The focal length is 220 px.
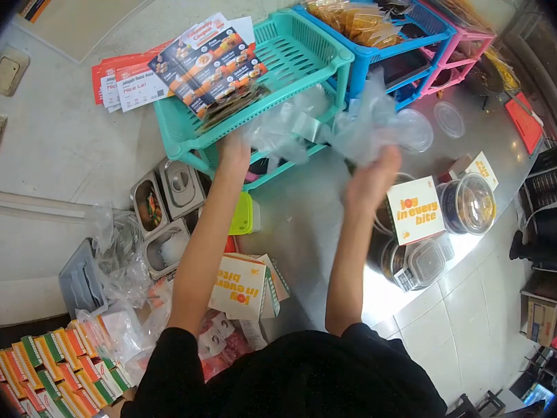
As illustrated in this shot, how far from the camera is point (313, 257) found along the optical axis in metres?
0.54

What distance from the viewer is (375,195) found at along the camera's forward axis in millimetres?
283

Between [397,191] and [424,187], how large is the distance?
60 mm

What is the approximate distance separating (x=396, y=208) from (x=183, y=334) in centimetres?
39.4

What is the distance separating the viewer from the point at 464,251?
0.45 meters

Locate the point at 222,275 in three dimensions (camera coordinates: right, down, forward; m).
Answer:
(-0.101, 0.121, 0.370)

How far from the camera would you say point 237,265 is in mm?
370

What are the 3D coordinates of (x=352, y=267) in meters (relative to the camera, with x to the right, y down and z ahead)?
(0.112, 0.088, 0.306)

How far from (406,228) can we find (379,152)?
150mm

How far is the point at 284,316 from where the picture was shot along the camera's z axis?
0.56 meters

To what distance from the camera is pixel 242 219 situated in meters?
0.47

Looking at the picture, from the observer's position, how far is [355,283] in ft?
1.01

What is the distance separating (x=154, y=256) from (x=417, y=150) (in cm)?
80.8

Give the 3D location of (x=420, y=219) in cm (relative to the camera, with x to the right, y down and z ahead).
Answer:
(26.2, 1.8, 33.4)

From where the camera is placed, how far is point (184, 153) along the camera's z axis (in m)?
0.27

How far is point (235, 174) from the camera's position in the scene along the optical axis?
0.33m
